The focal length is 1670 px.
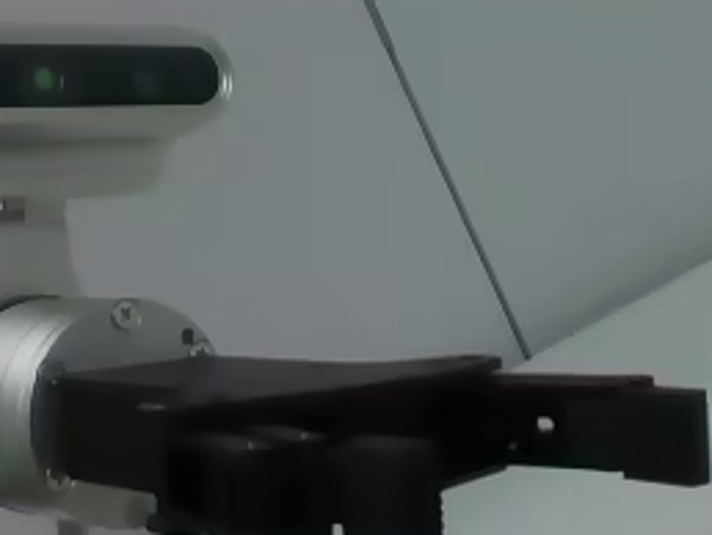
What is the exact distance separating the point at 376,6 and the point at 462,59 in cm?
5.5

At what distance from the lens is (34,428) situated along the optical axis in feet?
1.344

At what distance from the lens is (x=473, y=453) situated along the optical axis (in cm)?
38.3

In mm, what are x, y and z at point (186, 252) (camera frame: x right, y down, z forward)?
(-87, -8, 862)

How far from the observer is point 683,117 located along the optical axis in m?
0.928

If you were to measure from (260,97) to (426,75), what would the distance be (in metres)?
0.091

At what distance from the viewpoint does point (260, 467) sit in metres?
0.341

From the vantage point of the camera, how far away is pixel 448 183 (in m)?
0.899

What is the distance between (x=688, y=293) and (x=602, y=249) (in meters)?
0.062

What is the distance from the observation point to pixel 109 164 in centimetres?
47.3

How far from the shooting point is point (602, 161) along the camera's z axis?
91.9cm

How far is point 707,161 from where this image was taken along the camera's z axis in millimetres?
935

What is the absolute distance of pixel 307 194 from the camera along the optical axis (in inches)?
34.52

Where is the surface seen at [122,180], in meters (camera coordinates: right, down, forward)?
(-0.067, -0.025, 0.481)

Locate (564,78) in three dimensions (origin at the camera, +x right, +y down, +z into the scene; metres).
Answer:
(0.114, -0.103, 0.906)
